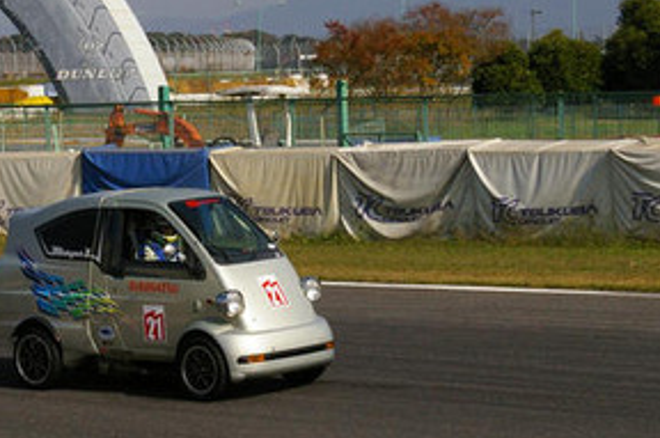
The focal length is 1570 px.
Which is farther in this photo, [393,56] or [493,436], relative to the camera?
[393,56]

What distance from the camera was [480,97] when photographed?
33.8 m

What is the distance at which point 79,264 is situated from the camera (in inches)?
577

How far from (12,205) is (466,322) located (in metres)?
13.9

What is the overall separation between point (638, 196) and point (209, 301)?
13.4m

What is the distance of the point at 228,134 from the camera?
117 feet

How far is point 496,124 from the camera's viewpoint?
33.7 meters

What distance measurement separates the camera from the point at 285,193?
28275 mm

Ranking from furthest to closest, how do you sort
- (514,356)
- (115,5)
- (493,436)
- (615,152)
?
(115,5) > (615,152) > (514,356) > (493,436)

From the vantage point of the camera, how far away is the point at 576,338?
1715cm

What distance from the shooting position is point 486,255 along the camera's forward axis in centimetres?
2524

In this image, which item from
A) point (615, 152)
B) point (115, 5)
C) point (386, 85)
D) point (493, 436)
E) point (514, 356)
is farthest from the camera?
point (386, 85)

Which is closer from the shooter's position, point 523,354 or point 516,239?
point 523,354

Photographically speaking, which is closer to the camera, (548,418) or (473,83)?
(548,418)

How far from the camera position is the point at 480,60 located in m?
63.3

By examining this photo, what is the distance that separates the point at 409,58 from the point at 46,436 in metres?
52.6

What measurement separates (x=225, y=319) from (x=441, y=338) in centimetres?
411

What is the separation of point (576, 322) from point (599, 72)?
126 ft

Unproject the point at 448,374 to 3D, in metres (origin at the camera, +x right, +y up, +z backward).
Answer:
(1.11, -1.47, -15.04)

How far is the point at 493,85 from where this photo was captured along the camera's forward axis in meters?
52.6

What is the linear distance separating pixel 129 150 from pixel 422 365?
1497 centimetres

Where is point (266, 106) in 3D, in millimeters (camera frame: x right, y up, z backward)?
(-1393, 2485, -34808)

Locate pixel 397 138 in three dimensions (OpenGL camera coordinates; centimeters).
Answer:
(145, 173, -3408)
